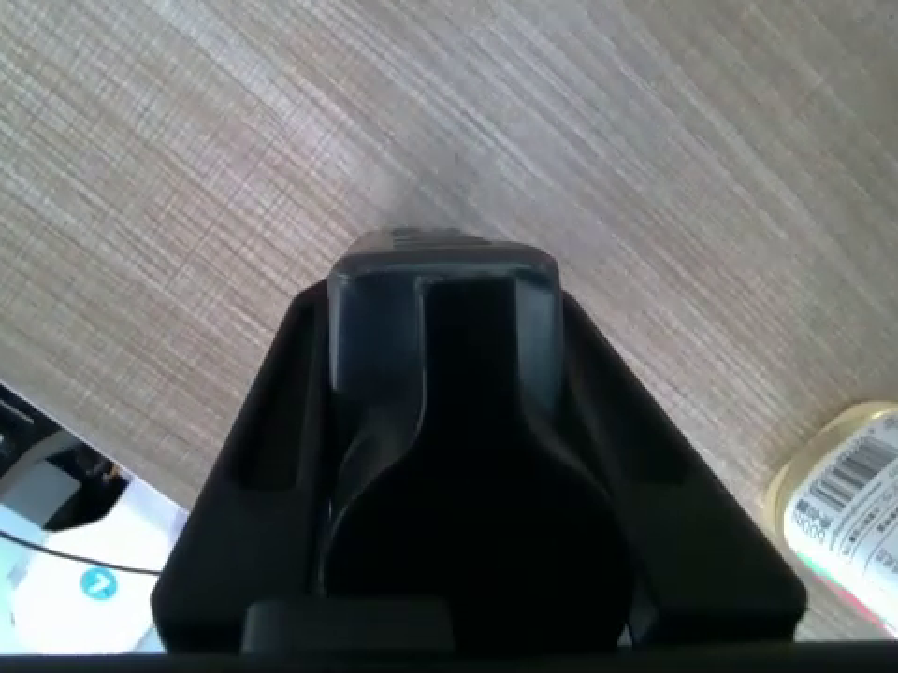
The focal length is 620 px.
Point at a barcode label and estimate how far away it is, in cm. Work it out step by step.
Location: (855, 473)
Edges: (821, 501), (884, 442)
Span in pixels = √((884 - 821)² + (501 - 442)²) = 86 px
Actual span ≈ 2.5 cm
Depth = focal length × actual span / span in pixels = 620 × 2.5 / 86 = 18.0 cm
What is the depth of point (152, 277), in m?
0.191
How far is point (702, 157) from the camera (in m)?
0.191
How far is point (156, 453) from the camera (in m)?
0.202
